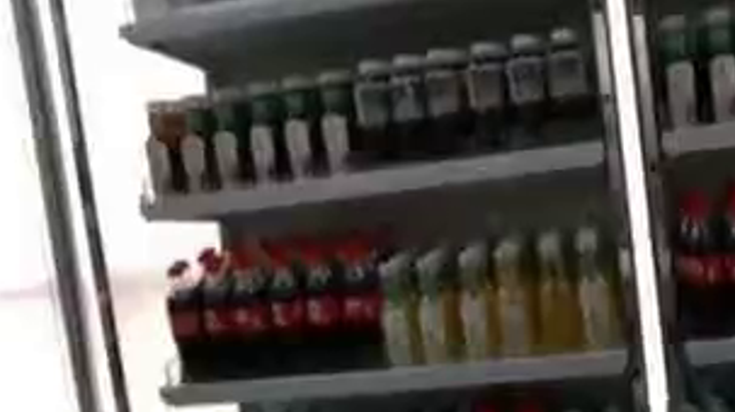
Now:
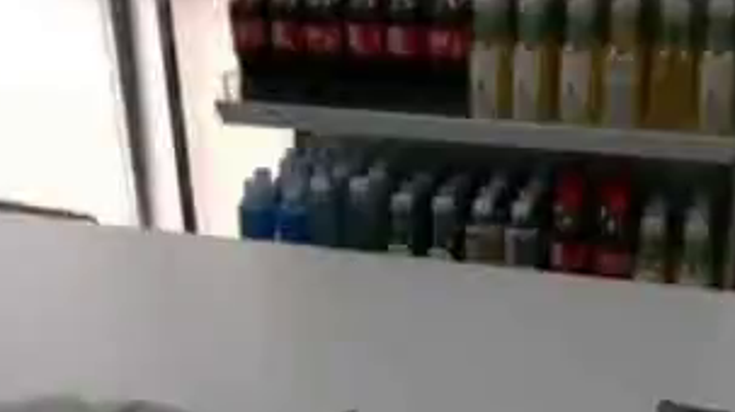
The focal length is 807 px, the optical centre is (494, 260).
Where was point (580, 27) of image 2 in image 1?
[473, 276]
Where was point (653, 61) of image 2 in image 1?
[540, 295]
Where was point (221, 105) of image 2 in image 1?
[165, 392]
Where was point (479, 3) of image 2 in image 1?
[384, 268]
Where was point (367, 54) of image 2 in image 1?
[291, 326]
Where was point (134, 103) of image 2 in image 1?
[87, 399]
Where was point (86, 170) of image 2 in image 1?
out of view
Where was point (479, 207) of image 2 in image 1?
out of view
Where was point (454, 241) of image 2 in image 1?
out of view
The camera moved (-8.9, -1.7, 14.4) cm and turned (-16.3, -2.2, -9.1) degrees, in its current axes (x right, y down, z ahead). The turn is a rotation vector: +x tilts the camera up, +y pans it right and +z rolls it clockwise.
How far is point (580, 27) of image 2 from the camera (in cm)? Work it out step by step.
Same point in image 1: (473, 276)
Lens distortion: small
Corrected for the turn = (473, 276) rotated by (16.3, 2.2, 9.1) degrees = (520, 41)
Shift in x = 520 - 580 = -60 px
Pixels from centre = 520 - 494 = 26 px
Depth = (focal length * move right - pixels from centre * move ahead) / shift = (807 * (-8.9) - 26 * 14.4) / (-60) = (-7182.3 - 374.4) / (-60) = -7556.7 / (-60) = 125.9 cm
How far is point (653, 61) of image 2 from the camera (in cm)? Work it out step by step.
Same point in image 1: (540, 295)
Lens distortion: small
Corrected for the turn = (540, 295) rotated by (16.3, 2.2, 9.1) degrees = (585, 72)
Shift in x = 585 - 653 = -68 px
Pixels from centre = 585 - 494 = 91 px
Depth = (focal length * move right - pixels from centre * move ahead) / shift = (807 * (-8.9) - 91 * 14.4) / (-68) = (-7182.3 - 1310.4) / (-68) = -8492.7 / (-68) = 124.9 cm
